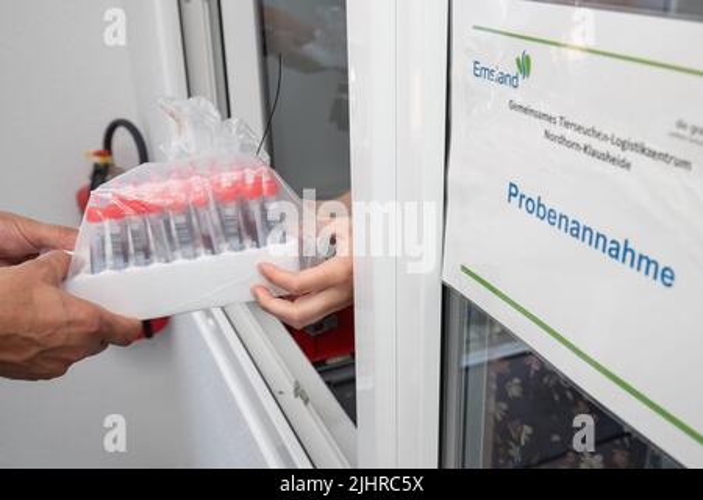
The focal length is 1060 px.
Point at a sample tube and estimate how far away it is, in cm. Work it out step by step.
Location: (157, 222)
Opposite edges: (149, 183), (164, 261)
Span in pixels = √((164 - 149)² + (261 - 183)²) = 79 px
Physical span ≈ 8.5 cm
Depth = focal length · physical span / span in pixels = 1060 · 8.5 / 79 = 114.1 cm
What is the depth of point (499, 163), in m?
0.916
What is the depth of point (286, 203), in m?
1.156
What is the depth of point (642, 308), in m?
0.792
